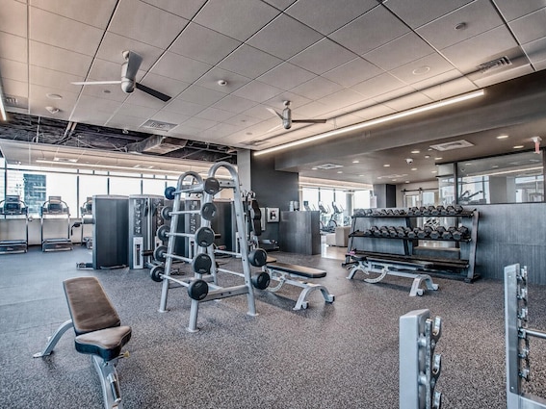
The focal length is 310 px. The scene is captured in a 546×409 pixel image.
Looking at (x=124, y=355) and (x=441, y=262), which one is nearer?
(x=124, y=355)

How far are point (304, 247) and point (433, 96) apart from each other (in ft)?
15.5

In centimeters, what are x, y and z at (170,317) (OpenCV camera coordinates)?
(-109, 120, 328)

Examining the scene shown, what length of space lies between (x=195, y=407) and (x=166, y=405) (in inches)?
6.7

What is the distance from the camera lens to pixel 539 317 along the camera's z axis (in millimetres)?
3294

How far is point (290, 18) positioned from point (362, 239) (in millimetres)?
4962

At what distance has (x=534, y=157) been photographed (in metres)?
6.90

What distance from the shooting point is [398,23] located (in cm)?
324

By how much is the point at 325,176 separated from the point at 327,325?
333 inches

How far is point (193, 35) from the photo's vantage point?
10.9 ft

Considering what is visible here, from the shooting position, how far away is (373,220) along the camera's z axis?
668 centimetres

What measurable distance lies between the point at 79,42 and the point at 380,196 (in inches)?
513

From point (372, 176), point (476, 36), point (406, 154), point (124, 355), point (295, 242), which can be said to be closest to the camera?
point (124, 355)

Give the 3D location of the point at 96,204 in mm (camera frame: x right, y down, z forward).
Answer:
(-3588, 1, 6200)

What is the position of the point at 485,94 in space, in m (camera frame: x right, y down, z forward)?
(3.38, -1.75, 5.11)

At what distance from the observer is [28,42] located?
3327 millimetres

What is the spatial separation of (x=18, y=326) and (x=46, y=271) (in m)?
3.45

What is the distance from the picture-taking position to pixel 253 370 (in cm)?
213

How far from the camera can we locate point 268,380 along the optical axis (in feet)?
6.60

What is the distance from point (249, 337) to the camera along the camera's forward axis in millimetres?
2734

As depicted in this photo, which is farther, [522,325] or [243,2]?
[243,2]

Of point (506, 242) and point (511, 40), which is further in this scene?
point (506, 242)

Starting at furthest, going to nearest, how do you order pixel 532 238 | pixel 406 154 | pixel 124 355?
pixel 406 154
pixel 532 238
pixel 124 355
